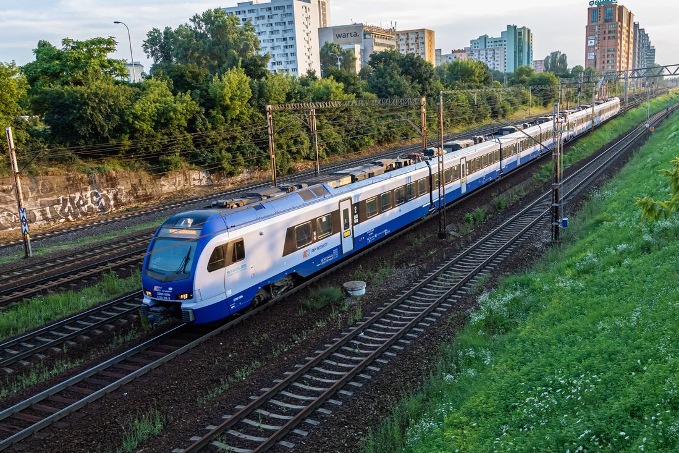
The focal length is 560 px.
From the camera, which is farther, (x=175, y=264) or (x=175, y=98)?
(x=175, y=98)

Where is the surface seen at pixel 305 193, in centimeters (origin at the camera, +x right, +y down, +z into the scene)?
(-106, -105, 1785)

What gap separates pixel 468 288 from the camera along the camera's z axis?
16891 millimetres

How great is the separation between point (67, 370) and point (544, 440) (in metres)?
10.3

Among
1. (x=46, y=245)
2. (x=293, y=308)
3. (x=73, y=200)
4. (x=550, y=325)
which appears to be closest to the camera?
(x=550, y=325)

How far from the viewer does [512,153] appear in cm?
3615

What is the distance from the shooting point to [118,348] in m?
13.8

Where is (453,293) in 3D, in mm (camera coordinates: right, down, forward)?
(3394, 2008, 16577)

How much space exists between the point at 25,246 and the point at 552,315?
20.9m

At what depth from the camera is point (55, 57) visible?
134ft

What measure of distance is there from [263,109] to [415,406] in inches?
1557

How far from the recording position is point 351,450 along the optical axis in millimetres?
9313

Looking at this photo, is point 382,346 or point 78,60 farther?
point 78,60

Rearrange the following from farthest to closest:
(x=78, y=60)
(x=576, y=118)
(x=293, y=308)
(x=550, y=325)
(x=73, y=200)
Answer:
(x=576, y=118)
(x=78, y=60)
(x=73, y=200)
(x=293, y=308)
(x=550, y=325)

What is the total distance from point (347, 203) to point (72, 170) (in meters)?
21.7

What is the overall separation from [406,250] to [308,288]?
5.50m

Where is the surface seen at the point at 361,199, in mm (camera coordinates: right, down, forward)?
(791, -945, 20137)

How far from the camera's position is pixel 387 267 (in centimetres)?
1979

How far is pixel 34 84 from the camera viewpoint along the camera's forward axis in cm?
4035

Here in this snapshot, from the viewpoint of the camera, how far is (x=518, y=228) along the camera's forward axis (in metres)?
24.0

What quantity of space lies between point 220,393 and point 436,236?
14340 mm

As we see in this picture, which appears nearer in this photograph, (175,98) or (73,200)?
(73,200)

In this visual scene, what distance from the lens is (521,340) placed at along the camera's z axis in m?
11.7
